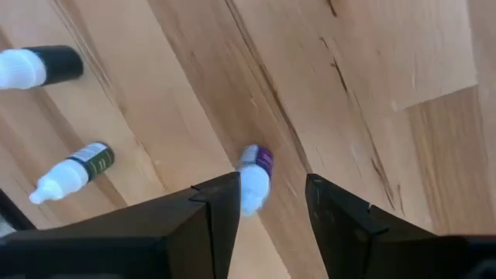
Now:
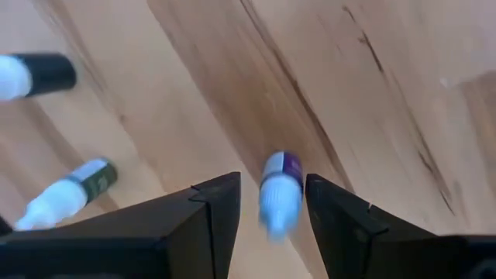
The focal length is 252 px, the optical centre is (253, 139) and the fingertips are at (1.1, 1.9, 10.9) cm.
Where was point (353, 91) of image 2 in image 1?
[322, 105]
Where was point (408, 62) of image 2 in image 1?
[367, 86]
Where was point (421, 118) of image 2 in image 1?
[375, 131]
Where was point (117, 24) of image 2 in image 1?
[124, 27]
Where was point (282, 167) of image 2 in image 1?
[255, 157]
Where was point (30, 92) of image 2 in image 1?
[45, 82]
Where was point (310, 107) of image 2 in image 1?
[286, 114]
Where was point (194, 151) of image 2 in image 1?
[186, 142]
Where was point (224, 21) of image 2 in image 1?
[219, 35]
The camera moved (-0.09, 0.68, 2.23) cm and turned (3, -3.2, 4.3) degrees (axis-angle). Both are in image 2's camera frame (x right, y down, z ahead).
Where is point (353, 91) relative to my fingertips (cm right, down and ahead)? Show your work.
In image 1: (322, 105)
Lens distortion: small
Corrected for the turn = (322, 105) rotated by (-3, 3.2, -4.3) degrees = (335, 112)
Shift in y = 112 - 91 = 21 px
Pixels from centre = 112 - 139 = -27 px
Depth = (focal length * move down - pixels from centre * move ahead) / shift = (252 * 0.68 - (-27) * 2.23) / 21 = (171.36 - (-60.21)) / 21 = 231.57 / 21 = 11.0 cm
Right of the camera = (x - centre x) * depth / focal length = (353 - 253) * 11.0 / 252 = 4.4 cm
Down from the camera = (y - centre y) * depth / focal length = (91 - 139) * 11.0 / 252 = -2.1 cm
Offset = (right, down, depth) - fingertips = (4.4, -2.1, 11.0) - (1.1, 1.9, 10.9) = (3.3, -4.0, 0.1) cm
If I closed now, would that point be between the fingertips? no
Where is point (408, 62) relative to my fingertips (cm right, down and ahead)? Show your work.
In image 1: (367, 86)
Lens distortion: small
Corrected for the turn = (367, 86) rotated by (-3, 3.2, -4.3) degrees = (379, 89)
Shift in x = 379 - 408 = -29 px
Pixels from centre = 379 - 253 = 126 px
Depth = (focal length * move right - pixels from centre * move ahead) / shift = (252 * (-0.09) - 126 * 2.23) / (-29) = (-22.68 - 280.98) / (-29) = -303.66 / (-29) = 10.5 cm
Right of the camera = (x - centre x) * depth / focal length = (408 - 253) * 10.5 / 252 = 6.5 cm
Down from the camera = (y - centre y) * depth / focal length = (62 - 139) * 10.5 / 252 = -3.2 cm
Offset = (right, down, depth) - fingertips = (6.5, -3.2, 10.5) - (1.1, 1.9, 10.9) = (5.4, -5.1, -0.4) cm
If I closed now, would that point be between the fingertips? no
